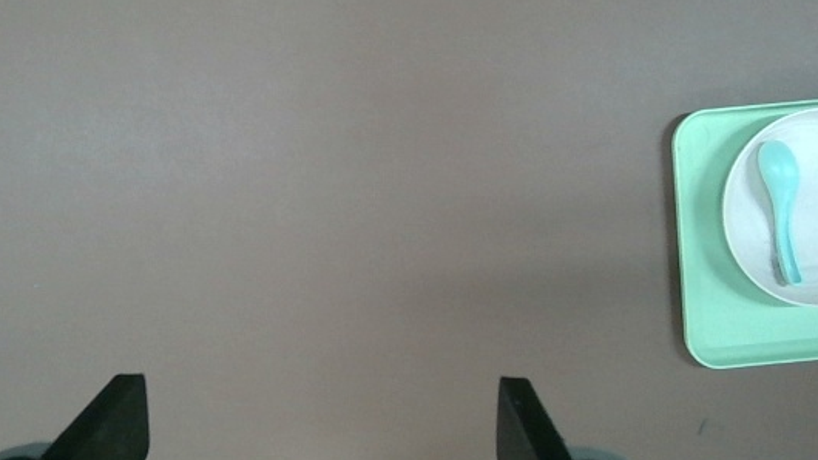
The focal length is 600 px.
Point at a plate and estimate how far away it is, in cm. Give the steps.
Pixel: (815, 133)
Opposite edges: (785, 116), (785, 300)
Span in the image = 300 - 116 = 184 px
True span ≈ 18.3 cm
Distance = focal length · true span / span in the image = 600 · 18.3 / 184 = 59.7 cm
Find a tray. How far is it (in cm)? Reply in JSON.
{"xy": [736, 326], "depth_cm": 60.7}
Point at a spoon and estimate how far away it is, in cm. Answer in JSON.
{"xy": [778, 164], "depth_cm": 58.2}
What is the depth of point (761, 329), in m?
0.608
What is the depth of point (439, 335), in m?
0.611
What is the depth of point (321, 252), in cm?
60.6
